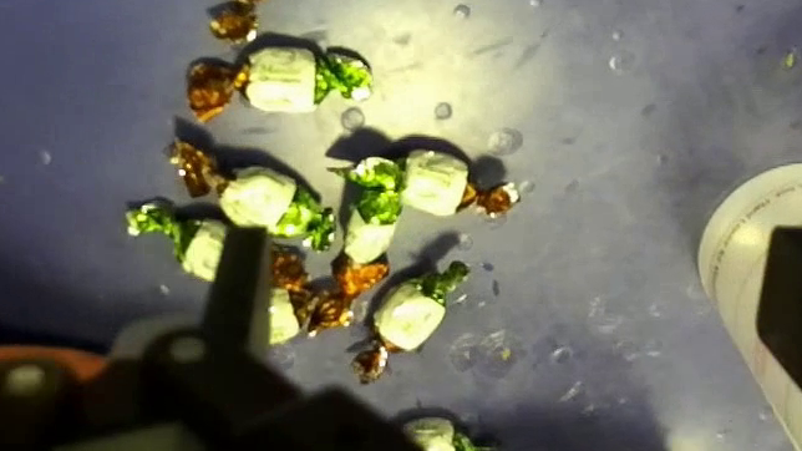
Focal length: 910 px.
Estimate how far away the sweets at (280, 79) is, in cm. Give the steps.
Actual span ≈ 5.8 cm
Opposite edges: (187, 88), (370, 72)
Apparent span = √((370 - 187)² + (88 - 72)²) = 184 px
Distance = focal length · actual span / apparent span = 910 · 5.8 / 184 = 28.7 cm
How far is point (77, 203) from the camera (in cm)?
30.7
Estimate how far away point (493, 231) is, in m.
0.326
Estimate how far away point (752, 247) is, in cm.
30.4
